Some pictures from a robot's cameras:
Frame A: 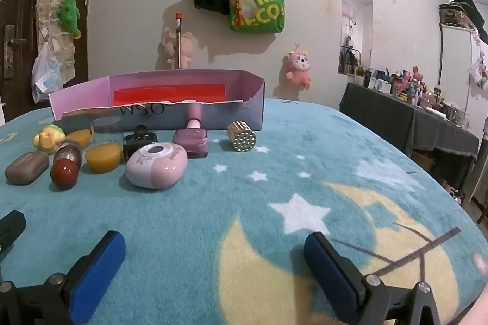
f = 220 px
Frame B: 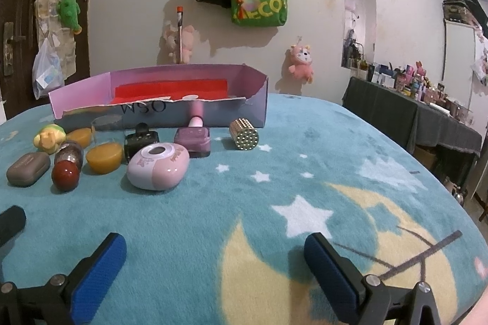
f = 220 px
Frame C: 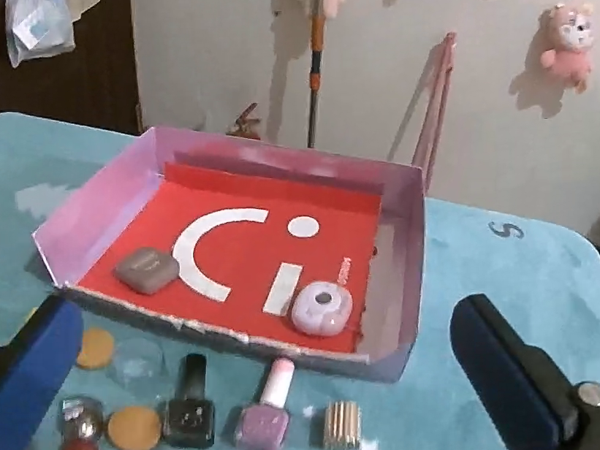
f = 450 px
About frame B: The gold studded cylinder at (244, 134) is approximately 25 mm in width.
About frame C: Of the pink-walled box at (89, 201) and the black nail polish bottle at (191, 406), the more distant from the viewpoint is the pink-walled box.
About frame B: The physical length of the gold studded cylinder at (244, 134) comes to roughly 37 mm.
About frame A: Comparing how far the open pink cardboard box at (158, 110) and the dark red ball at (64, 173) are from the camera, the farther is the open pink cardboard box.
